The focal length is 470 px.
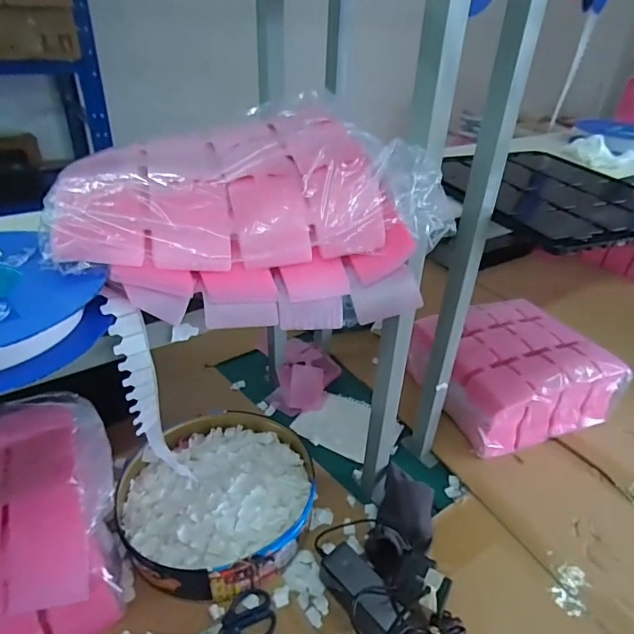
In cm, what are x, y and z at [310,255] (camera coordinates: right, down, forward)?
(-0.7, -6.5, 50.0)

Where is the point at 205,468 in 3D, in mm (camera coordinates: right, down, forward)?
(-186, 254, 793)

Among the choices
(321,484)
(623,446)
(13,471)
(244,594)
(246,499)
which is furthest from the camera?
(623,446)

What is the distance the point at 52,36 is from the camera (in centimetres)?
156.9

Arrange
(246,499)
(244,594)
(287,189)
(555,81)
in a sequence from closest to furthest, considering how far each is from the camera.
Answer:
1. (287,189)
2. (244,594)
3. (246,499)
4. (555,81)

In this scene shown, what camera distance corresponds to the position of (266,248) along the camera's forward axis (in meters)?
0.483

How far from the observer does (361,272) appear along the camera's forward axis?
0.518 m

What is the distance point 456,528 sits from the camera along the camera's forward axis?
2.537ft

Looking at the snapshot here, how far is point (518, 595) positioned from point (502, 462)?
0.770 feet

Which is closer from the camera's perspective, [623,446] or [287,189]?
[287,189]

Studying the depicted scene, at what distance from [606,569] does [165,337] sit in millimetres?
742

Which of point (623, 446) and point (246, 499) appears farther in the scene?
point (623, 446)

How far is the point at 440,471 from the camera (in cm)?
86.3

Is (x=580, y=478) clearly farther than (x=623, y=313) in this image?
No

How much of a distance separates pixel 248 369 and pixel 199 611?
529mm

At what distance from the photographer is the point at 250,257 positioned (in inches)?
18.81

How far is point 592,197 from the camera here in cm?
74.8

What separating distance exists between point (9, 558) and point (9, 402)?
28.0 centimetres

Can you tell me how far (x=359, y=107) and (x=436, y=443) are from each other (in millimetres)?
650

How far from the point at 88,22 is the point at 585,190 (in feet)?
5.652

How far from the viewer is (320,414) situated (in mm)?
970

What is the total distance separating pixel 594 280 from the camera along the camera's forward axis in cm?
153.5

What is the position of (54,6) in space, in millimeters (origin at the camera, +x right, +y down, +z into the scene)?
(-856, -1012, 1543)
